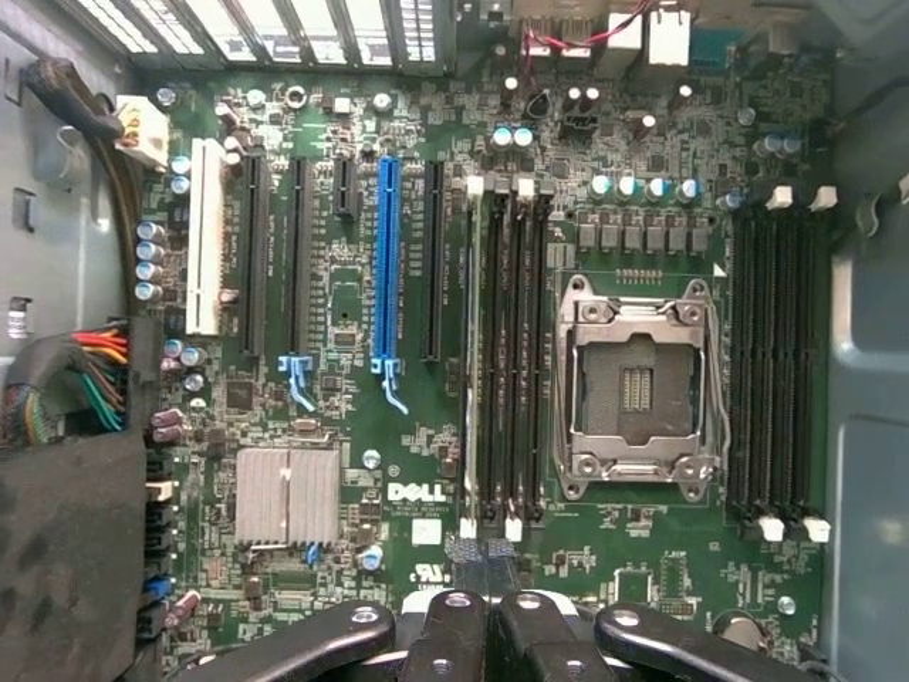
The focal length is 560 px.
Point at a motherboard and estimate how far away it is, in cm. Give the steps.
Location: (446, 301)
Endpoints: (165, 361), (821, 358)
Apparent size = √((821 - 165)² + (361 - 358)²) = 656 px
Physical size ≈ 29.8 cm
Distance = focal length × physical size / apparent size = 560 × 29.8 / 656 = 25.4 cm
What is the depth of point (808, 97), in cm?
26.2
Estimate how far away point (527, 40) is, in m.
0.242
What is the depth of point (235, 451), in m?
0.256
